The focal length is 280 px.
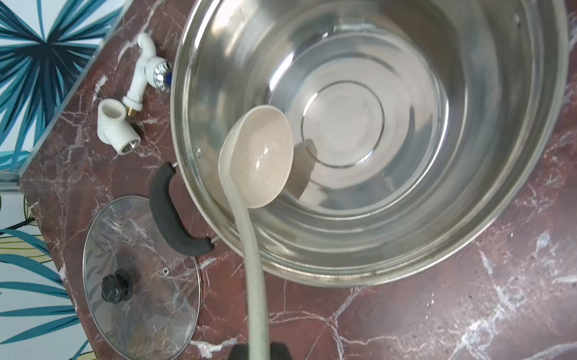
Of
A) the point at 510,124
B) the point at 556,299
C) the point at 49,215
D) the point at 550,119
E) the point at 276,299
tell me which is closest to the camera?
the point at 550,119

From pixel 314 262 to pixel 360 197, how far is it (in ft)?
0.365

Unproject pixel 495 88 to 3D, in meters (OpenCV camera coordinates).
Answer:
(0.137, -0.057, 0.206)

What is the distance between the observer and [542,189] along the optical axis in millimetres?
265

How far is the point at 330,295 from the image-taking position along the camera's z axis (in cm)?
31.5

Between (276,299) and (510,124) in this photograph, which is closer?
(510,124)

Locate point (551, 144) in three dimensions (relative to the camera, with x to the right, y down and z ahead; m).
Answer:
(0.220, -0.027, 0.264)

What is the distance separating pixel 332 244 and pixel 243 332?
192 mm

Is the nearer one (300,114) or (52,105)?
(300,114)

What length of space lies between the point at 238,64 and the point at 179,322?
33.3 cm

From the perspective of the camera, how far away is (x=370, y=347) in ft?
0.990

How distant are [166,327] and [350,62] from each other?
409 mm

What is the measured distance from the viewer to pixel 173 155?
0.383 m

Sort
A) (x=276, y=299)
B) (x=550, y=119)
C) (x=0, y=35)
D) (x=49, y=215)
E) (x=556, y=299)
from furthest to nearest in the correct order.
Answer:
(x=49, y=215) → (x=0, y=35) → (x=276, y=299) → (x=556, y=299) → (x=550, y=119)

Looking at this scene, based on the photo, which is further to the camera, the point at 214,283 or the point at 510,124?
the point at 214,283

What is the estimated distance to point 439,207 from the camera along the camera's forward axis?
0.218 meters

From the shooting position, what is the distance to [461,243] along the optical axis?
0.175 meters

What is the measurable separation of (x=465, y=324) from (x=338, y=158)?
19.2 centimetres

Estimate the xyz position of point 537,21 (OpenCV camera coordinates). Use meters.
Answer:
(0.135, -0.081, 0.174)

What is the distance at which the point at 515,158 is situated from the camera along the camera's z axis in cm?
17.6

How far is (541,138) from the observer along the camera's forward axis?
0.166 m

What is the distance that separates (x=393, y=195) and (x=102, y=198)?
43.4 cm

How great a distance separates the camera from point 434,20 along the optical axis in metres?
0.252
